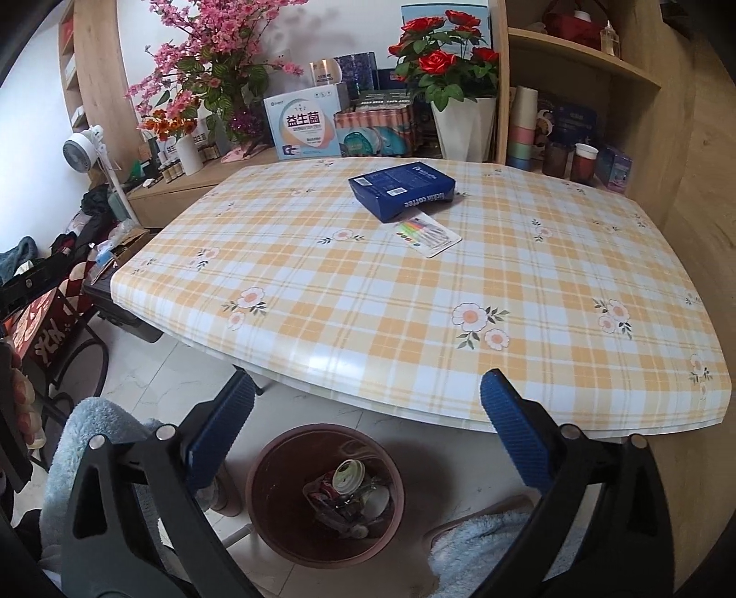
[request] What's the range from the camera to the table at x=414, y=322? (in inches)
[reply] 11.6 inches.
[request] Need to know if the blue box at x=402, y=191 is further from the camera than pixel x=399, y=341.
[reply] Yes.
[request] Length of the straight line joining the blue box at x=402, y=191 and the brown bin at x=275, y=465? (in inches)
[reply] 20.9 inches.
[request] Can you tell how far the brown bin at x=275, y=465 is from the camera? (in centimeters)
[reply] 43.6 centimeters.
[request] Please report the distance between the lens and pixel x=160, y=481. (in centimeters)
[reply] 4.2 centimeters.
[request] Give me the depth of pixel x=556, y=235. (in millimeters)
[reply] 375 millimeters.
